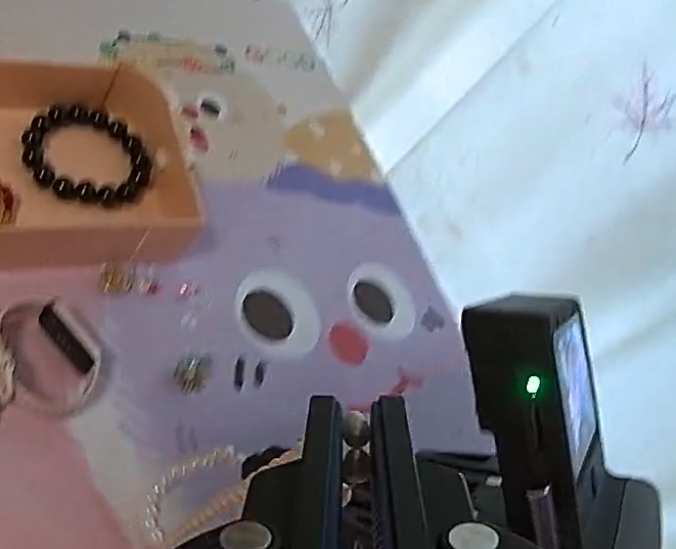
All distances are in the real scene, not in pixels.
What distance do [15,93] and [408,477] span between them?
1.312 feet

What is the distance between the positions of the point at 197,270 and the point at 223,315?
0.036 meters

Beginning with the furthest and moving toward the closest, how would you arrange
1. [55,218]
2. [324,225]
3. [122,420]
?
[324,225] → [55,218] → [122,420]

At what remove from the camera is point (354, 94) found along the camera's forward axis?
0.623m

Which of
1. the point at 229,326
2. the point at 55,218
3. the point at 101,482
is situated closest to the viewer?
the point at 101,482

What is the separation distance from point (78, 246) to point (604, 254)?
0.365 meters

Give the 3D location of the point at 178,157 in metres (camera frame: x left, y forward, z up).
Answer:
(0.106, 0.404, 0.077)

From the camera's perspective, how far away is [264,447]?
15.27 inches

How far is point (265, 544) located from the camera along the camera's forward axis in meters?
0.076

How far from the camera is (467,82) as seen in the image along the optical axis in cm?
51.0

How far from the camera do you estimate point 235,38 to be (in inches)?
22.83

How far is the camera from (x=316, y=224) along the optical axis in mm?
515

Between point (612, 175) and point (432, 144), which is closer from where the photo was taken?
point (612, 175)

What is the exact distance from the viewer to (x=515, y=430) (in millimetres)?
193

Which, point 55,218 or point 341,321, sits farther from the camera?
point 341,321

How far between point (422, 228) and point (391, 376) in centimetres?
15.8

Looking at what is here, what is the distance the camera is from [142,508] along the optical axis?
0.322m

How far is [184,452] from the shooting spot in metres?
0.355

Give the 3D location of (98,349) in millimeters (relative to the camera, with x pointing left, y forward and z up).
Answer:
(143, 355, -45)

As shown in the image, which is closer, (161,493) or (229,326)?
(161,493)

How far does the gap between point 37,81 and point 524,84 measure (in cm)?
35.9

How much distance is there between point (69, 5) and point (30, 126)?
0.154 m

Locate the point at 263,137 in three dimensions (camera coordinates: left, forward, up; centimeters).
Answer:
(6.4, 53.1, 11.7)
